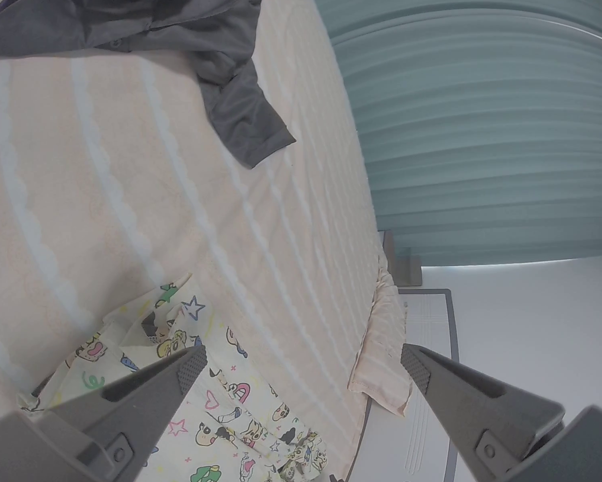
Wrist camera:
Could you estimate how far the point at 389,283 is from the camera? No need to be exact. Say it as you would aloud.
Answer:
one thousand fifty-five millimetres
Need depth of the point at 364,265 from the camera. No need to be exact. Say it as you would aloud.
Answer:
eight hundred sixty millimetres
At what distance from the camera does the point at 429,278 appear? No need to be exact. Say it as you would aloud.
Answer:
one thousand four hundred thirty-six millimetres
Checking: how far is the point at 200,137 from the point at 389,283? No need to be exact. Say it as you would aloud.
Answer:
one thousand eighty-three millimetres
Can you tell me which is farther away, the point at 410,317 or the point at 200,137?
Answer:
the point at 410,317
